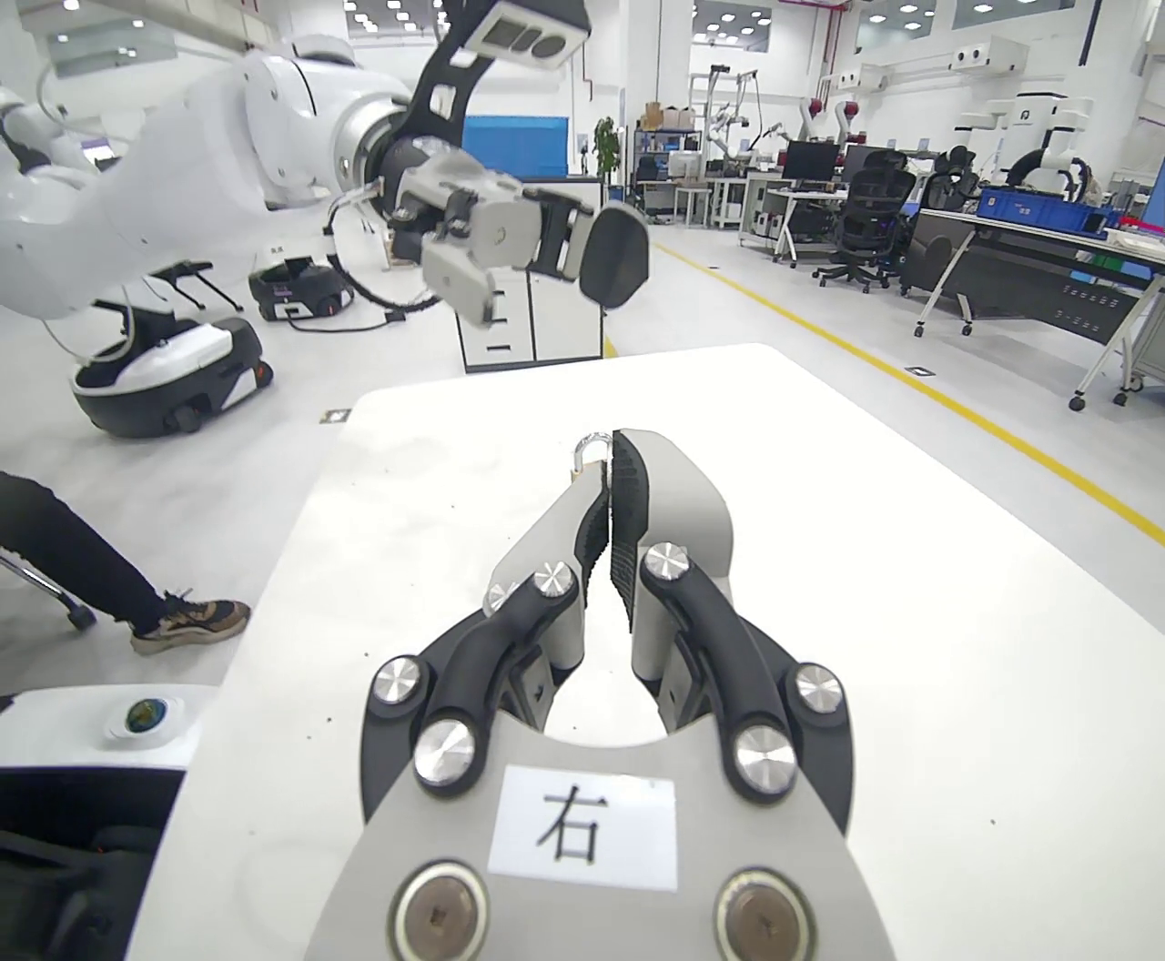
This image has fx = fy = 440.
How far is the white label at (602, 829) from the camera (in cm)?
5.1
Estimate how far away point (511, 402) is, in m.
0.541
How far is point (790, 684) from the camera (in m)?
0.068
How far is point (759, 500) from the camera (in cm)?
36.7
